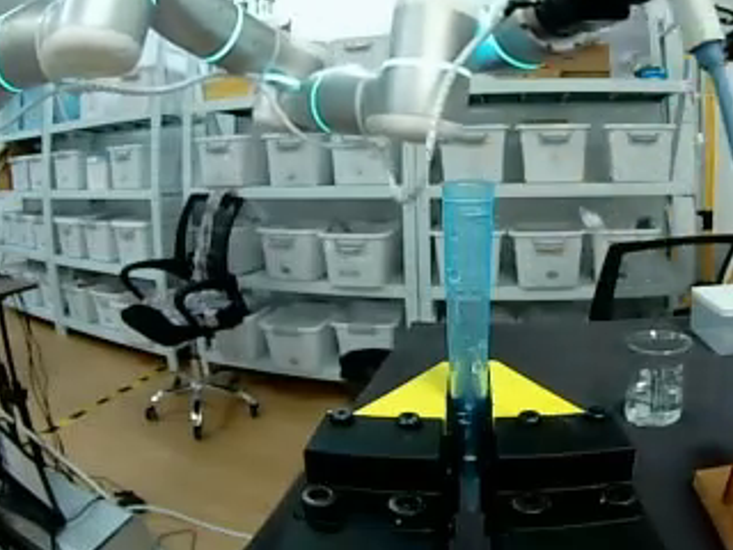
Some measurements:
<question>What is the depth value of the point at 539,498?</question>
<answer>Approx. 7.6 cm</answer>
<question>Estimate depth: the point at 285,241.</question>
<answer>Approx. 213.3 cm</answer>
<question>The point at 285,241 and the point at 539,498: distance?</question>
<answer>Approx. 210.2 cm</answer>
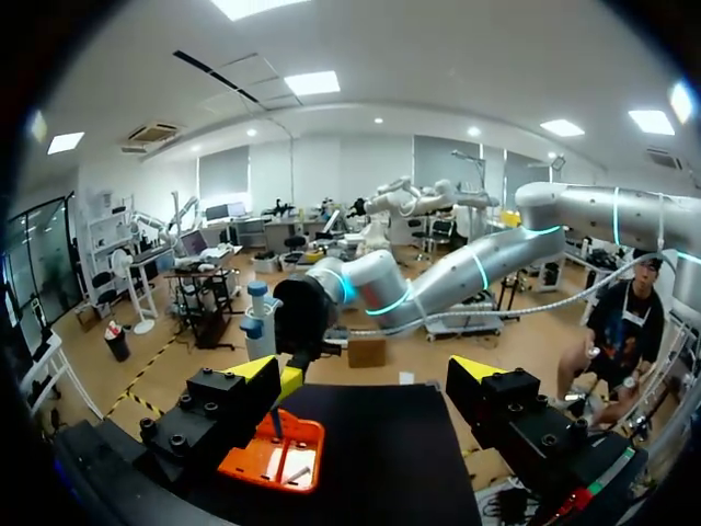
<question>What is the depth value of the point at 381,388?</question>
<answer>Approx. 53.2 cm</answer>
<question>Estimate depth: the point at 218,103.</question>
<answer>Approx. 202.2 cm</answer>
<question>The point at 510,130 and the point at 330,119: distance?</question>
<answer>Approx. 318.4 cm</answer>
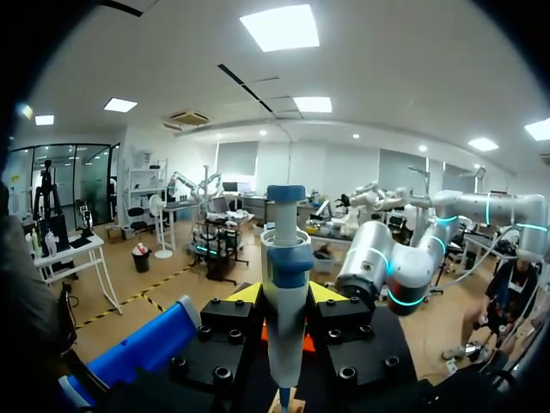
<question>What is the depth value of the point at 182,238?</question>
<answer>Approx. 331.2 cm</answer>
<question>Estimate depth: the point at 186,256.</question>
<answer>Approx. 257.6 cm</answer>
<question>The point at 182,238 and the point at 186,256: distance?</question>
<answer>Approx. 91.1 cm</answer>
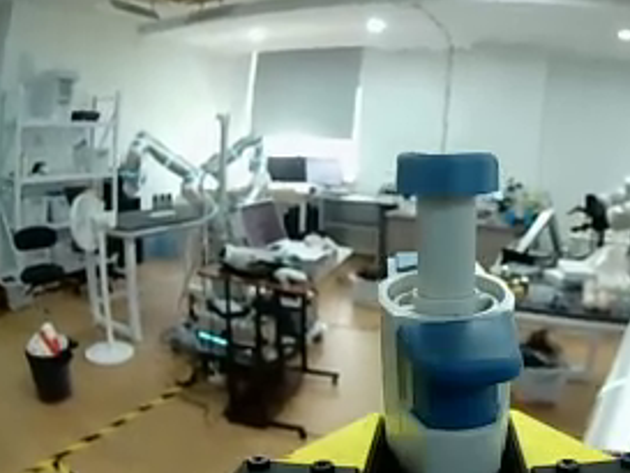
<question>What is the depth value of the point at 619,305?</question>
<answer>Approx. 149.8 cm</answer>
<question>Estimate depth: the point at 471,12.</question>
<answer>Approx. 375.2 cm</answer>
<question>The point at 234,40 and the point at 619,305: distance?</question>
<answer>Approx. 529.4 cm</answer>
